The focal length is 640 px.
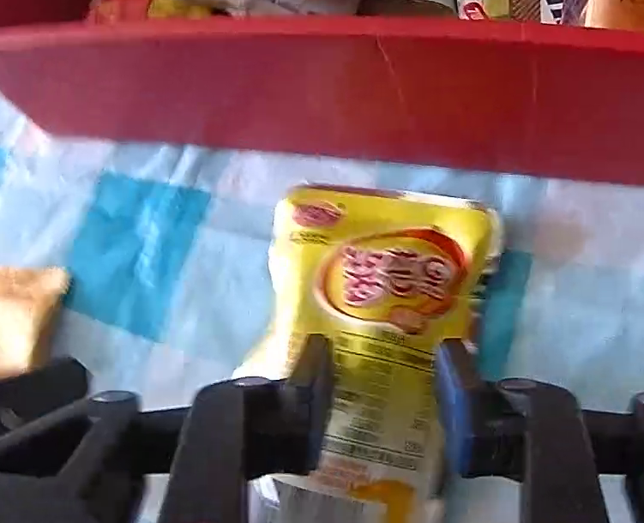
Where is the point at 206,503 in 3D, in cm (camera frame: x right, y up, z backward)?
(-1.3, -2.7, -6.7)

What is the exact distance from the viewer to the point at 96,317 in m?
0.22

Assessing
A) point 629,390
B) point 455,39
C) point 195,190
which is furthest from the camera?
point 195,190

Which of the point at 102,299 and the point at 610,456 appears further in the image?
the point at 102,299

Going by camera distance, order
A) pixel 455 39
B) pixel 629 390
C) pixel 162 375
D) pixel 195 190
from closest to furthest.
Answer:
pixel 455 39
pixel 629 390
pixel 162 375
pixel 195 190

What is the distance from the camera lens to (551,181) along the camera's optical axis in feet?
0.60

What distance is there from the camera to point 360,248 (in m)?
0.16

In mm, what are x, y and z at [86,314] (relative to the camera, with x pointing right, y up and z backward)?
(-85, -20, -219)

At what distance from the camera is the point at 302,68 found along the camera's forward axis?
0.16m

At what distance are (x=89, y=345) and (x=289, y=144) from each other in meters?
0.10

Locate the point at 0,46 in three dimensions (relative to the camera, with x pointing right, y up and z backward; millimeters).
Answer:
(-109, 68, -186)

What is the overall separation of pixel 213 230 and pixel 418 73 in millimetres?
96

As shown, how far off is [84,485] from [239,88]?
0.13 m

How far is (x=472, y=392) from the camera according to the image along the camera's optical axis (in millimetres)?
98

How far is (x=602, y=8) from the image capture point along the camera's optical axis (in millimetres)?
153

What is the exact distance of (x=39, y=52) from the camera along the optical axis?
0.18 m

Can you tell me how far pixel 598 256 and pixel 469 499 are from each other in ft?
0.26

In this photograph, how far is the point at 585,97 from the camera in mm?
138

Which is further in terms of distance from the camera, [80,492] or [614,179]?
[614,179]

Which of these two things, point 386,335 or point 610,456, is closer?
point 610,456

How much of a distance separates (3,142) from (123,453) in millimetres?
230

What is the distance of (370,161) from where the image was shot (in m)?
0.20

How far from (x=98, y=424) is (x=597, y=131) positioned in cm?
13.4
